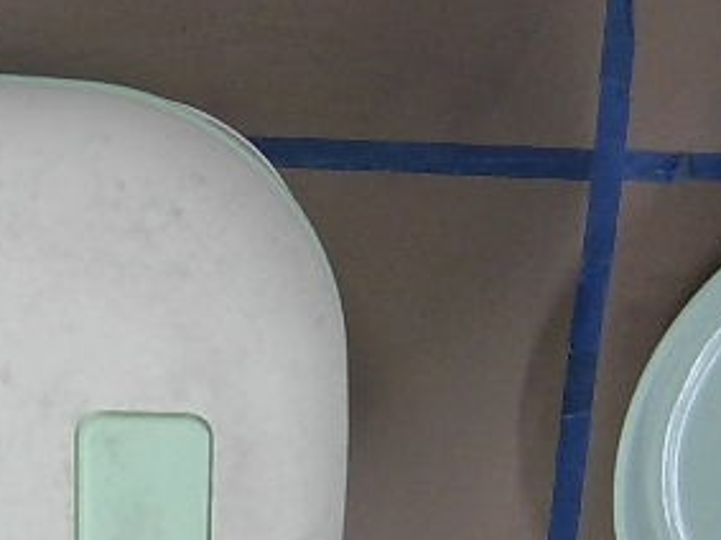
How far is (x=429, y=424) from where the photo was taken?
0.411m

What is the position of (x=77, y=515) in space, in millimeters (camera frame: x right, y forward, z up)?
(-54, 217, -47)

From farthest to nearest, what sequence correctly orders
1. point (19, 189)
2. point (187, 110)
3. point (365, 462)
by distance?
1. point (365, 462)
2. point (187, 110)
3. point (19, 189)

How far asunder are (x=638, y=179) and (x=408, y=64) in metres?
0.084

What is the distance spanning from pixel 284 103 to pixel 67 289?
0.192m

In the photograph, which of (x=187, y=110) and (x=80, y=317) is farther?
(x=187, y=110)

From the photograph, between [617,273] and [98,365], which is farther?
[617,273]

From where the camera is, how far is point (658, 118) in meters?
0.401

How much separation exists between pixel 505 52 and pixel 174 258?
20.8 cm

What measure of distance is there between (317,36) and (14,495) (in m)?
0.217

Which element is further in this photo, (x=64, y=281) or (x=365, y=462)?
(x=365, y=462)

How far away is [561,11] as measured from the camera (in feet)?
1.293

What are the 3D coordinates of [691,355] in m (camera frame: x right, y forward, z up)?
(0.105, 0.394, -0.028)

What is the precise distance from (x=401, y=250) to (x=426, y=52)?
0.065 metres

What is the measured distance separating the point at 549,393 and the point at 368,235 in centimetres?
8.3

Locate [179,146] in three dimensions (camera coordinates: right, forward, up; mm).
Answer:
(-34, 220, 23)

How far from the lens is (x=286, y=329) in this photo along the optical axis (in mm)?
222

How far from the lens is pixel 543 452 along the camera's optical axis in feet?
1.363

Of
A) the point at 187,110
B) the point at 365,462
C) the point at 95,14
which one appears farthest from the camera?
the point at 365,462

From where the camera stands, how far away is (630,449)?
0.394m

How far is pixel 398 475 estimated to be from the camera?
0.413 metres

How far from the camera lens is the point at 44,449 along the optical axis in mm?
214

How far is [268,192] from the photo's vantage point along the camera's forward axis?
230 millimetres
